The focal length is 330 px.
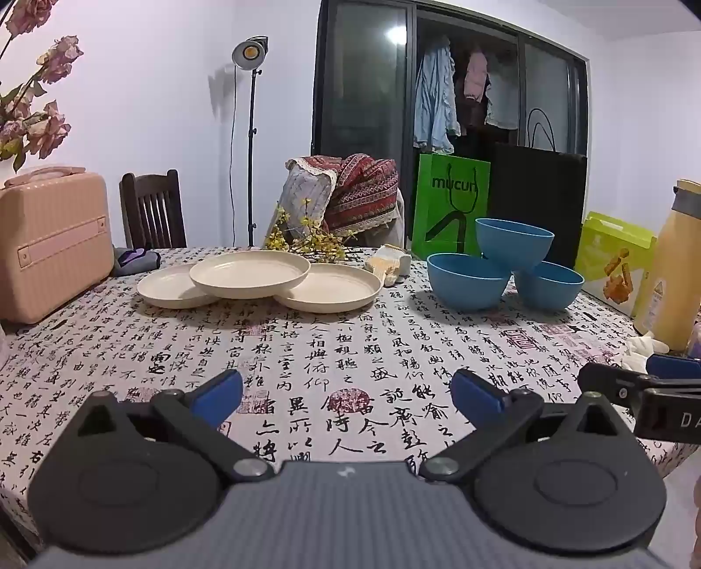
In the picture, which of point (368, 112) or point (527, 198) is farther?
point (368, 112)

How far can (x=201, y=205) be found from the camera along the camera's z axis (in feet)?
5.474

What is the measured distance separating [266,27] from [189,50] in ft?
2.456

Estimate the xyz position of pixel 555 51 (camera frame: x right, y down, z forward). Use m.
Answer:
(1.847, -2.141, 1.869)

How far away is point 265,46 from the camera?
1509 millimetres

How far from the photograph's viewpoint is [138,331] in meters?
0.412

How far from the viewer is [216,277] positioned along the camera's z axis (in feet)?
1.748

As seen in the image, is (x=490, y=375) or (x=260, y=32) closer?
(x=490, y=375)

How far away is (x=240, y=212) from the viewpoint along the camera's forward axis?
6.380 ft

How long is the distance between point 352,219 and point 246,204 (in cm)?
91.0

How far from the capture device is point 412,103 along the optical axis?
2.059m

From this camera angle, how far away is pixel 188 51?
114.6 centimetres

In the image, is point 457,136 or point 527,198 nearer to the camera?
point 527,198

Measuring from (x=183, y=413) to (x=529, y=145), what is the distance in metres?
2.883

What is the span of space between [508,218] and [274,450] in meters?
0.791

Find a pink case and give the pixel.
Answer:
[53,241]

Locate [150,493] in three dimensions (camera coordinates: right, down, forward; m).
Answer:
(-0.037, 0.038, 0.045)

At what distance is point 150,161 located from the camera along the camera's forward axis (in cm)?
103.7
